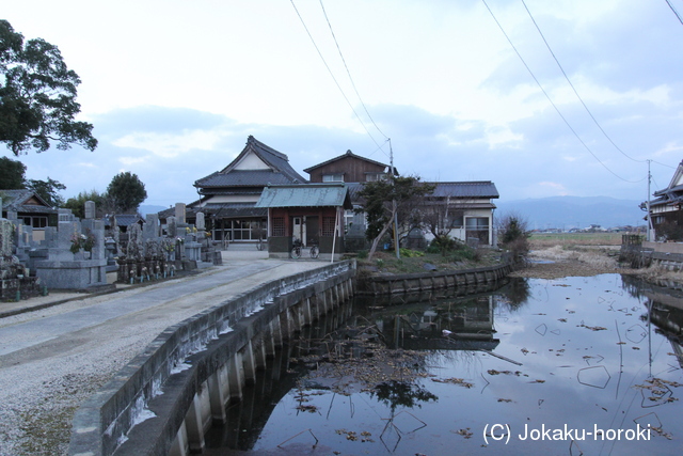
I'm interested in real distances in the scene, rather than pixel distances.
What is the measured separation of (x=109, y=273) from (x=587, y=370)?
48.4 ft

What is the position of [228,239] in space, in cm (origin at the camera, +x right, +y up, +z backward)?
(-822, -86, -3322)

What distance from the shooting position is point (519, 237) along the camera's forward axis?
135 ft

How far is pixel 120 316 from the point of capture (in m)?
9.66

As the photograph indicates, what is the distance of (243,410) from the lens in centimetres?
880

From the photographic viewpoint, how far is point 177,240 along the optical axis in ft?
59.2

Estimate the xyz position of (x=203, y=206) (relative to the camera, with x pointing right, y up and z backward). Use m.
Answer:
(-10.93, 1.69, -35.97)

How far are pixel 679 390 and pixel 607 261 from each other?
32.2 meters

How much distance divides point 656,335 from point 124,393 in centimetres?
1659

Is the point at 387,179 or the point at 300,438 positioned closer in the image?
the point at 300,438

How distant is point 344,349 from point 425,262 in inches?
586

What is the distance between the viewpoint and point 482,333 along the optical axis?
15.4 metres

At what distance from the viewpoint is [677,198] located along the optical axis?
115 ft

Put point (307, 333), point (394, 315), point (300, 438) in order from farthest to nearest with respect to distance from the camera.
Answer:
point (394, 315) > point (307, 333) > point (300, 438)

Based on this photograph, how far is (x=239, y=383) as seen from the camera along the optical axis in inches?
362

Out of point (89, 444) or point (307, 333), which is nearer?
point (89, 444)

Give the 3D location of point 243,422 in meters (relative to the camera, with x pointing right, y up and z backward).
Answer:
(-1.78, -3.54, -8.30)

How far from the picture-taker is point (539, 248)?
5791 cm

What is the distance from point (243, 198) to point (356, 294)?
16.6 metres

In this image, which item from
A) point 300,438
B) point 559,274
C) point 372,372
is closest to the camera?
point 300,438

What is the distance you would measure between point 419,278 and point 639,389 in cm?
1483

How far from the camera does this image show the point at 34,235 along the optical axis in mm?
32906

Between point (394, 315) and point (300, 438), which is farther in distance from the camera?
point (394, 315)
